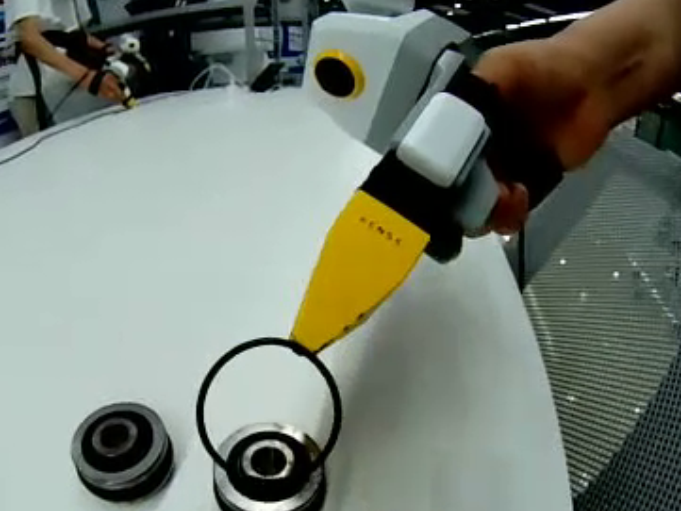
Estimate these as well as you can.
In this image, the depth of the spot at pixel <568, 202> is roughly 0.31 m.
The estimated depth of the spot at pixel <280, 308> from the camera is 0.24 m.
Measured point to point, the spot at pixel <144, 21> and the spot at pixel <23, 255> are 2.38 m apart.
